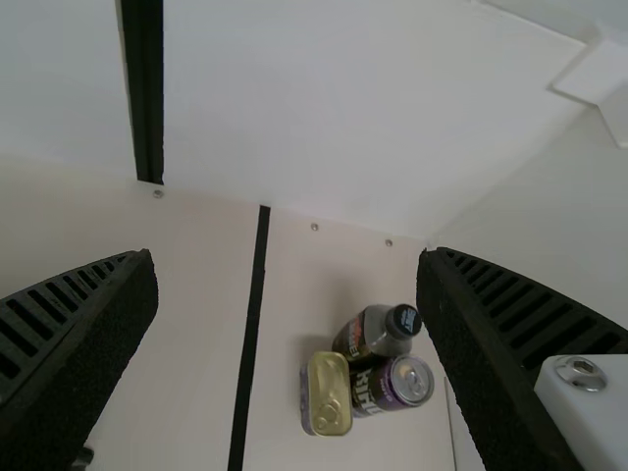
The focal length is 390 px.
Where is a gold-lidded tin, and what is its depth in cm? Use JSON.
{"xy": [326, 385], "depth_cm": 49.1}
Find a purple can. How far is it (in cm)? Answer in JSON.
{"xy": [397, 385], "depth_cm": 41.5}
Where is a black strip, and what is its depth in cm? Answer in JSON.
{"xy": [142, 15], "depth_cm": 37.1}
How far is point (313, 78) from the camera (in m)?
0.431
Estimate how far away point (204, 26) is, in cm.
38.2
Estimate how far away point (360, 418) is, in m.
0.531
